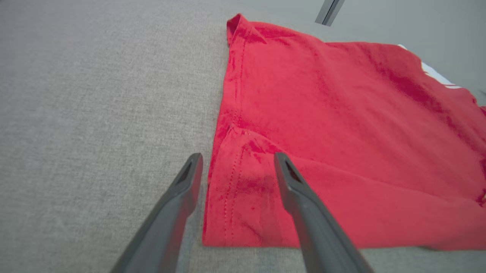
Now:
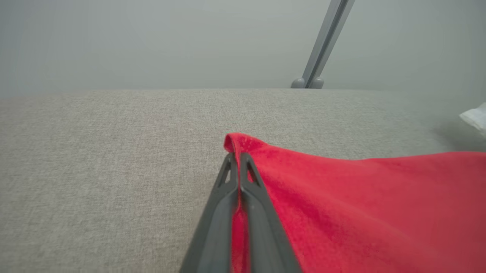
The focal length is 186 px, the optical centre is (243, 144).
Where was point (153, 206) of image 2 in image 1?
[193, 18]
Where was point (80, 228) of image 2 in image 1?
[157, 15]
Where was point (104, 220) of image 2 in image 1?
[169, 16]
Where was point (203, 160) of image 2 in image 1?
[222, 14]
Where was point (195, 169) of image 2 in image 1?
[217, 15]
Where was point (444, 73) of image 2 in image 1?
[447, 54]
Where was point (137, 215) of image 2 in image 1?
[185, 18]
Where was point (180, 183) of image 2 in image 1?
[207, 16]
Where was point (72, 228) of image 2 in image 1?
[153, 15]
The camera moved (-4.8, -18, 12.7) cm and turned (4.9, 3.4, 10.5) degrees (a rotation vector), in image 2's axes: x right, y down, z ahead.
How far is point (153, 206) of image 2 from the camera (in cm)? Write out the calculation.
Match in image 1: (193, 18)
Lens distortion: small
With the camera's turn undone = (193, 18) rotated by (-4.9, -3.4, -10.5) degrees = (164, 49)
Shift in y = 49 - 206 = -157 px
Pixels from centre = 49 - 144 = -95 px
Depth = (focal length * move down - pixels from centre * move ahead) / shift = (186 * (-18) - (-95) * 12.7) / (-157) = (-3348 - (-1206.5)) / (-157) = -2141.5 / (-157) = 13.6 cm
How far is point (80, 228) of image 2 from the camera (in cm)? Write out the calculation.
Match in image 1: (157, 15)
Lens distortion: too large to triangulate
Depth ~ 11.6 cm
